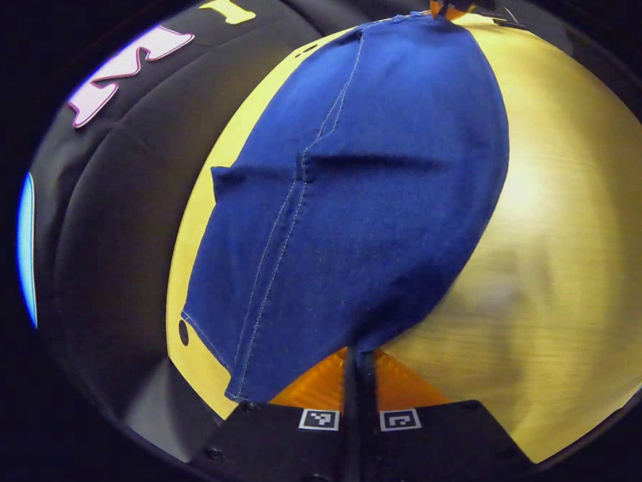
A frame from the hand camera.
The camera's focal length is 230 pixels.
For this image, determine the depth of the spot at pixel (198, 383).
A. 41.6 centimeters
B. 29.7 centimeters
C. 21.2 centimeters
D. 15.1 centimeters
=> B.
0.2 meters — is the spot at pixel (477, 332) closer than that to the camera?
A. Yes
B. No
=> A.
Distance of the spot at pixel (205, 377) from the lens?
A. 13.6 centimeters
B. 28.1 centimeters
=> B.
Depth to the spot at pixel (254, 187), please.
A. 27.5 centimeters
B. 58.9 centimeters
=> A.
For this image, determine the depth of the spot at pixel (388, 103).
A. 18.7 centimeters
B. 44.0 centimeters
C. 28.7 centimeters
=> A.
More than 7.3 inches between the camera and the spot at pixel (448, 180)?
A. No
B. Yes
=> A.
